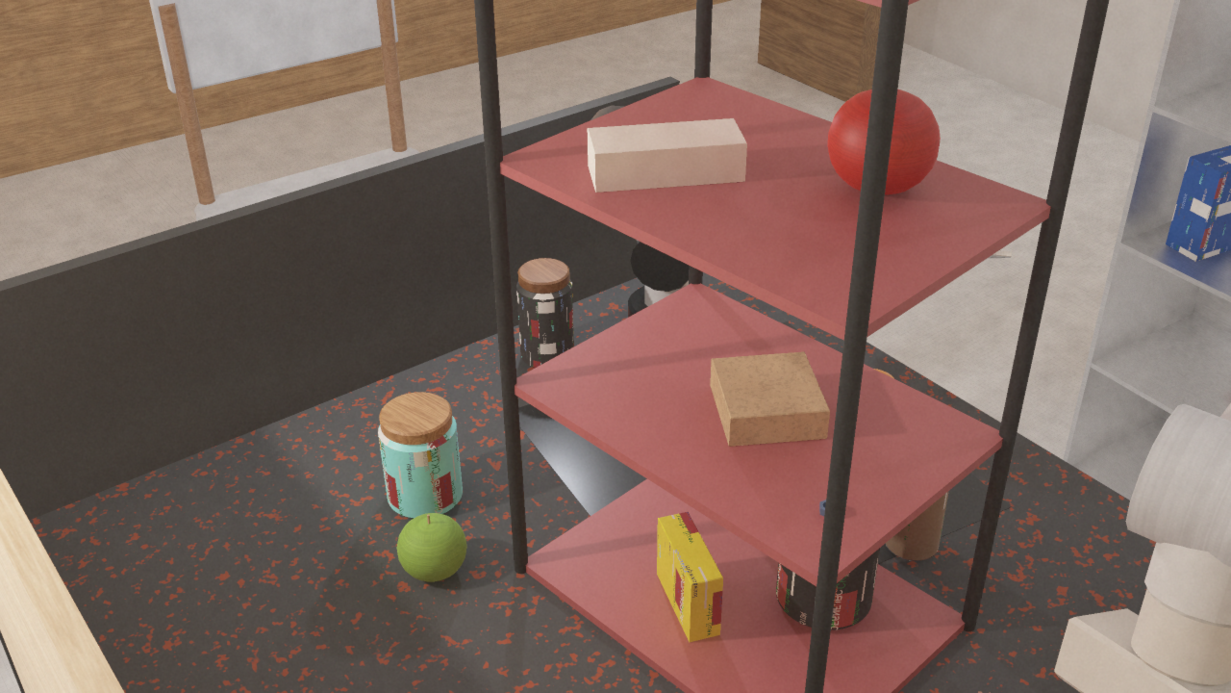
Guess how far the box at (690,577) is from the lens.
(A) 1.12 meters (B) 0.66 meters
Answer: A
What's the distance between the box at (690,577) and the jar at (419,454)?
(A) 0.31 meters (B) 1.09 meters (C) 0.58 meters
Answer: A
How far is the jar at (419,454) from where the picture was taken?
(A) 0.16 meters (B) 1.26 meters (C) 0.32 meters (D) 0.64 meters
Answer: B
Along the viewing direction, how far away is the block at (666,155)?
(A) 0.94 meters (B) 0.60 meters
Answer: A
Out of point (144,665) and point (647,480), which one is the farther away?
(A) point (144,665) (B) point (647,480)
Answer: B
Please compare point (236,45) and point (51,276) and say which is nearer to the camera.
(A) point (236,45) (B) point (51,276)
Answer: B
depth check: point (636,265) beyond point (443,468)?
(A) No (B) Yes
Answer: B
